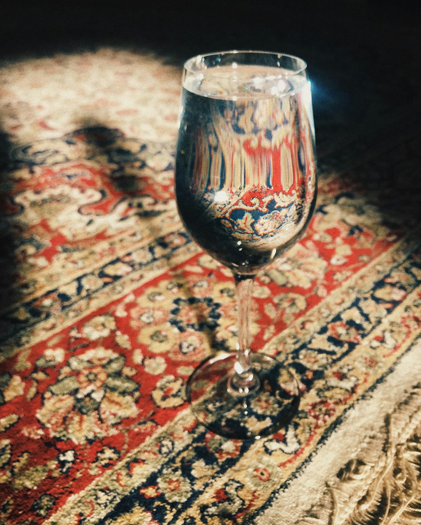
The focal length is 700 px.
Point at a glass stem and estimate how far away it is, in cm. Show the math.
Position in the image: (243, 349)
Endpoints: (243, 394), (244, 275)
Size in the image = √((244 − 243)² + (394 − 275)²) = 119 px
True size ≈ 7.6 cm
Distance = focal length × true size / size in the image = 700 × 7.6 / 119 = 44.7 cm
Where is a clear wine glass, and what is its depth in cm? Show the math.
Position in the image: (246, 214)
Endpoints: (243, 437), (246, 51)
Size in the image = √((246 − 243)² + (437 − 51)²) = 386 px
True size ≈ 19.1 cm
Distance = focal length × true size / size in the image = 700 × 19.1 / 386 = 34.6 cm
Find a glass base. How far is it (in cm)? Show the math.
Position in the image: (246, 405)
Endpoints: (187, 393), (298, 402)
Size in the image = √((298 − 187)² + (402 − 393)²) = 111 px
True size ≈ 7.3 cm
Distance = focal length × true size / size in the image = 700 × 7.3 / 111 = 46.0 cm
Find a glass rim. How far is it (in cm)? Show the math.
Position in the image: (197, 57)
Endpoints: (185, 61), (306, 62)
Size in the image = √((306 − 185)² + (62 − 61)²) = 121 px
True size ≈ 6.2 cm
Distance = focal length × true size / size in the image = 700 × 6.2 / 121 = 35.9 cm
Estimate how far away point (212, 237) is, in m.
0.360
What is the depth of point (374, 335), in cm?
51.5
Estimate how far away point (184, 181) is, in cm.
35.5
